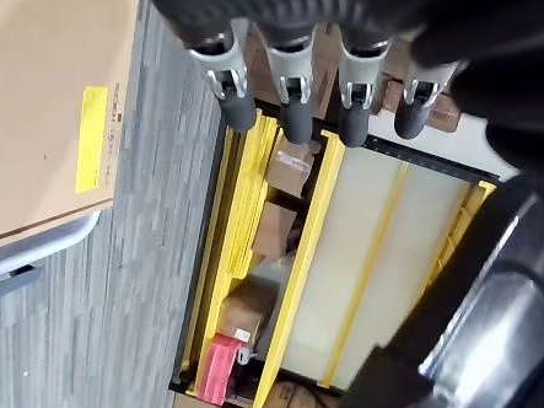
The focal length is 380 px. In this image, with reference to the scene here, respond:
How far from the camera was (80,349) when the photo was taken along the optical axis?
4.015 ft

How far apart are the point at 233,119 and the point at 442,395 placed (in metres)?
0.169

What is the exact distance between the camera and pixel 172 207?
1498 millimetres

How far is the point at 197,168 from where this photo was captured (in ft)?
5.195

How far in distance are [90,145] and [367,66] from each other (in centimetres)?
38.5

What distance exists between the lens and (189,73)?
1.337m

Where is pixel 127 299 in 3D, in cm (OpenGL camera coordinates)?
(-50.3, -34.0, -140.1)

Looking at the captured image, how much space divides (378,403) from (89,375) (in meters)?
1.427

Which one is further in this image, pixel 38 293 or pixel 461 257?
pixel 38 293

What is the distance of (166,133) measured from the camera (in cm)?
130.8

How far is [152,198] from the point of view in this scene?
1354 millimetres

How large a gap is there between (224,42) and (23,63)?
0.320m

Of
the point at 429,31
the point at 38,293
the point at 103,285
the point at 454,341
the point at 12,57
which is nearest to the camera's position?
the point at 429,31

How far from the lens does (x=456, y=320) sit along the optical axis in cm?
15.7

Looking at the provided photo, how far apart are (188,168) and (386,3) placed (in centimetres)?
148.7

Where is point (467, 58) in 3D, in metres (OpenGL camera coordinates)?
(0.047, 0.035, -0.090)

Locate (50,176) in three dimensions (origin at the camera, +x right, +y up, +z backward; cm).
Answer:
(-22.5, 2.6, -43.6)

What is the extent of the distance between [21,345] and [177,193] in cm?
68.1

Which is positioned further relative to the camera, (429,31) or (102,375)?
(102,375)

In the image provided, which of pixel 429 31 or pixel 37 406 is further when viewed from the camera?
pixel 37 406

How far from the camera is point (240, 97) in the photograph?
193mm

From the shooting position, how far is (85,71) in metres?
0.437

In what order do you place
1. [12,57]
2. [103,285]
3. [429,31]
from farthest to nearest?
1. [103,285]
2. [12,57]
3. [429,31]
